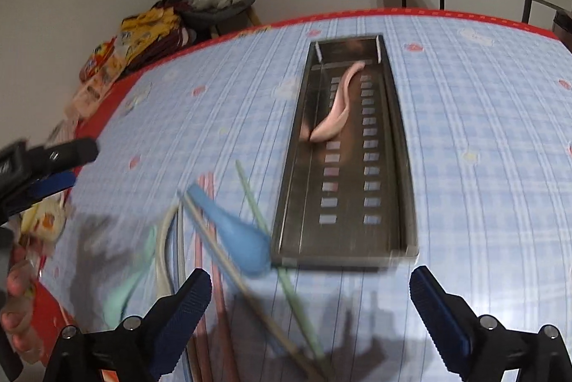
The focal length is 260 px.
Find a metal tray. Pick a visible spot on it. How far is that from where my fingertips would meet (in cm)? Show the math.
Where the fingertips would meet: at (310, 267), depth ~ 12.9 cm
Metal tray: at (346, 206), depth ~ 21.8 cm
Forward = object depth - fingertip depth = 21.8 - 12.9 = 8.9 cm
Right of the fingertips ~ 3.1 cm
Down from the fingertips ~ -2.8 cm
Straight-line distance = sqrt(forward**2 + right**2 + down**2) = sqrt(8.9**2 + 3.1**2 + (-2.8)**2) = 9.8 cm
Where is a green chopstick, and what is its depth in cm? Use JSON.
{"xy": [309, 333], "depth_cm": 17.2}
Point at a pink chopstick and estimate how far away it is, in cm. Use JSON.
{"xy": [222, 320], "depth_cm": 19.2}
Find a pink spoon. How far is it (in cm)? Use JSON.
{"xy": [332, 125], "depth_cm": 23.8}
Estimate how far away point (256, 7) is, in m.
0.99
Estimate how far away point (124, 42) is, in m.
0.68
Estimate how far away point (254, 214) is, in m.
0.24
